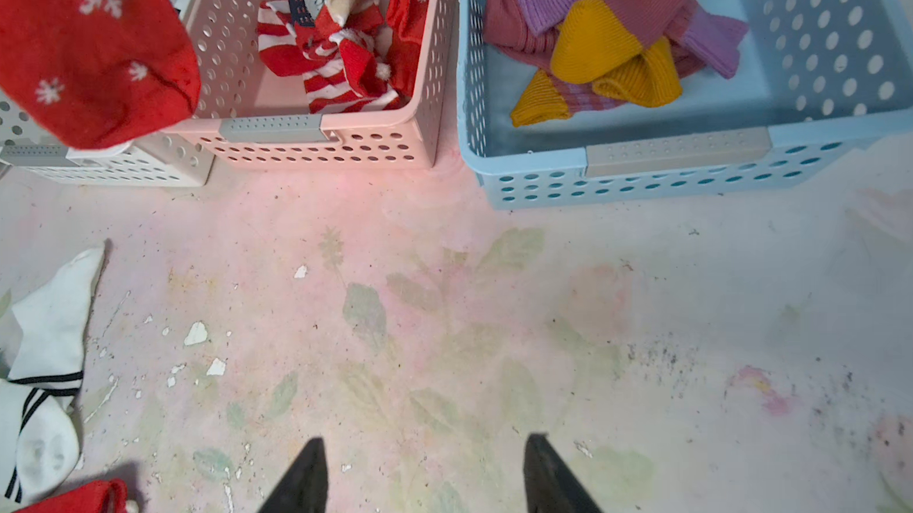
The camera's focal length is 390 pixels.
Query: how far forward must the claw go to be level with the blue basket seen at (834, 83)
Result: Moving straight along its axis, the tool tip reaches the level of the blue basket seen at (834, 83) after 0.173 m.
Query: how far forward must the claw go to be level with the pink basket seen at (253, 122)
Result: Moving straight along its axis, the tool tip reaches the level of the pink basket seen at (253, 122) after 0.211 m.
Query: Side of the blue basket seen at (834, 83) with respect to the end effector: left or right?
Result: With the gripper as reference, the blue basket seen at (834, 83) sits to the right.
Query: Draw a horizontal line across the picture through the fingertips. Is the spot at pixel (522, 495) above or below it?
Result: In the picture, the spot at pixel (522, 495) is below the fingertips.
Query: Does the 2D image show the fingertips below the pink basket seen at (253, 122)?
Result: Yes.
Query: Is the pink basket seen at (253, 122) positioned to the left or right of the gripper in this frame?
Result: Compared with the jaws, the pink basket seen at (253, 122) is off to the left.
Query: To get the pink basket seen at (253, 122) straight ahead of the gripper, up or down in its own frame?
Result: To aim directly at the pink basket seen at (253, 122), the end effector must shift, in its own frame, up.
